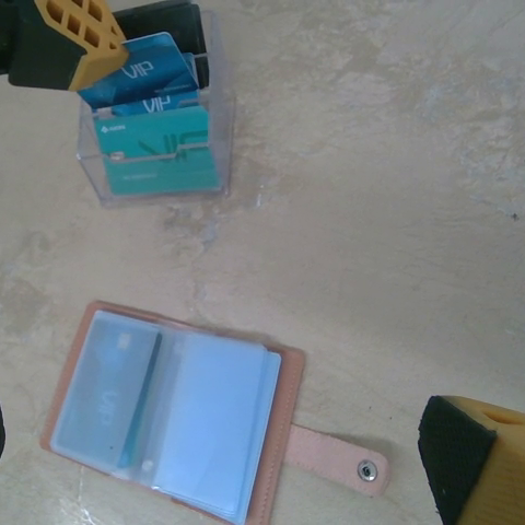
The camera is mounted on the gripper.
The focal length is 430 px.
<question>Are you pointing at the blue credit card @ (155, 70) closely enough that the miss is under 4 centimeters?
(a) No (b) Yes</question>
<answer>(a)</answer>
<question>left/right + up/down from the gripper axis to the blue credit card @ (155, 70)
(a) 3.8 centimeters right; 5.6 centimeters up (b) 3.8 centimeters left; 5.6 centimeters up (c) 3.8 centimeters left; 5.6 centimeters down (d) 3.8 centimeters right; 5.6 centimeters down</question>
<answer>(b)</answer>
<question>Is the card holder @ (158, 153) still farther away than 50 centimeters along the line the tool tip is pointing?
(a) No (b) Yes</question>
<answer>(a)</answer>
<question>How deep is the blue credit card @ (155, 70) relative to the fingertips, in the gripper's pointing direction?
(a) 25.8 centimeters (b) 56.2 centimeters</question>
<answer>(a)</answer>
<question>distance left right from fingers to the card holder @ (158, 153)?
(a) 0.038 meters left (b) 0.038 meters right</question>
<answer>(a)</answer>
